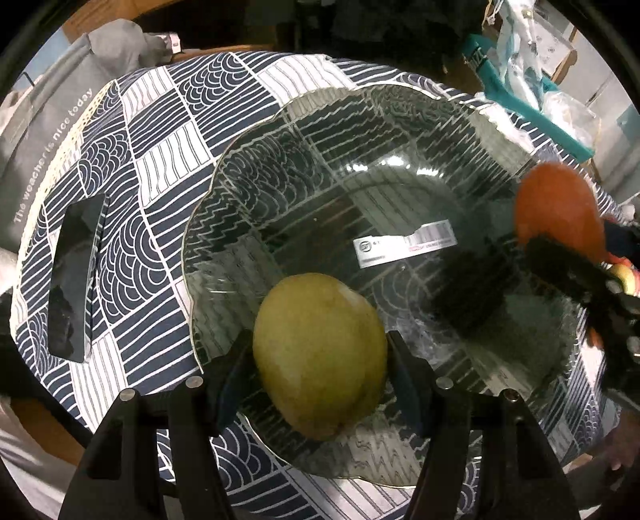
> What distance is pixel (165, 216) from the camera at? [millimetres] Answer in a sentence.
In this image, the depth of pixel (165, 216) is roughly 162 mm.
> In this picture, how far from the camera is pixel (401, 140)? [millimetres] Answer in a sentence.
The range from the camera to pixel (401, 140) is 174 mm.
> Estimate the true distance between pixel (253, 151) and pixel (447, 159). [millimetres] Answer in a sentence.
Going straight from pixel (253, 151) to pixel (447, 159) covers 159 mm.
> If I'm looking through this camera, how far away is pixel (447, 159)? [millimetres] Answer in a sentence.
From where the picture was taken, pixel (447, 159) is about 170 mm away.
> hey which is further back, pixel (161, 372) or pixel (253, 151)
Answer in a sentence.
Between pixel (161, 372) and pixel (253, 151), the more distant from the lens is pixel (253, 151).
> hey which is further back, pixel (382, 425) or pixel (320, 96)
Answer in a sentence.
In this photo, of pixel (382, 425) and pixel (320, 96), the more distant one is pixel (320, 96).
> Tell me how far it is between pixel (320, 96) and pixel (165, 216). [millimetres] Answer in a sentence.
A straight line from pixel (320, 96) to pixel (165, 216) would be 159 mm long.
